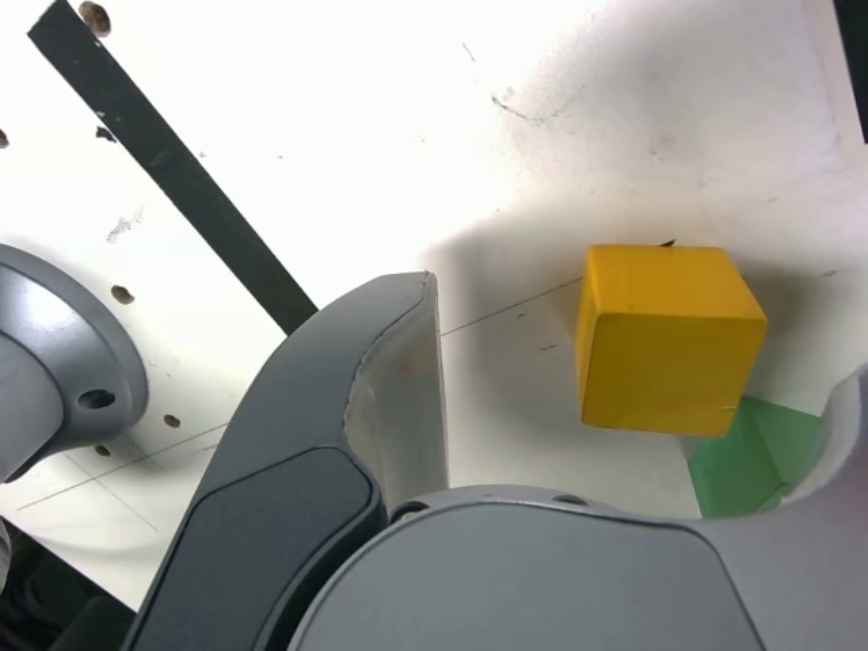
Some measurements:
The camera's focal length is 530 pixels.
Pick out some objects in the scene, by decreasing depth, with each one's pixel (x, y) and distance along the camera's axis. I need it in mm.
- green block: [766, 446], 167 mm
- yellow cube: [669, 339], 129 mm

